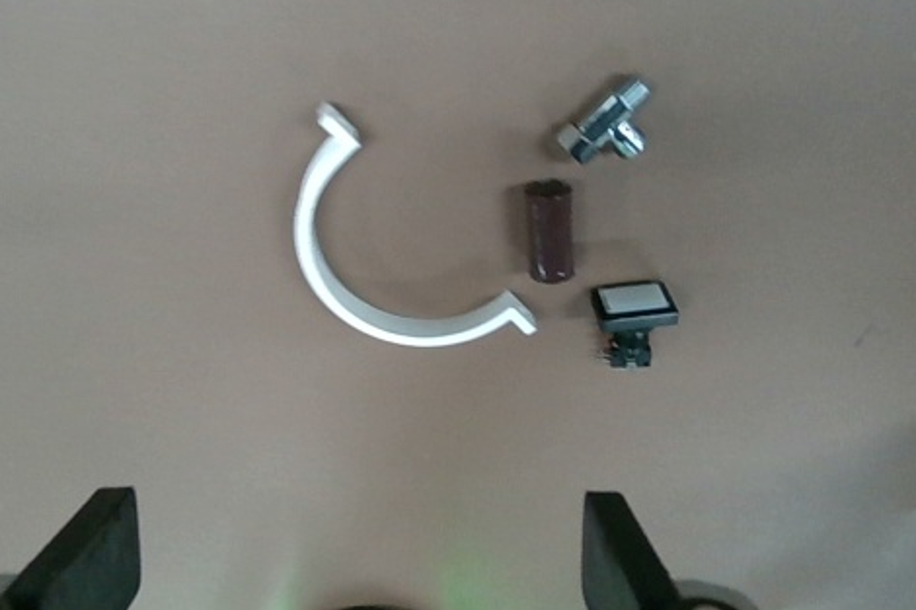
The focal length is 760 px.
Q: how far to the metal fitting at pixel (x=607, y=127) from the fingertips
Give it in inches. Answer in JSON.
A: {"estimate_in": 13.3}
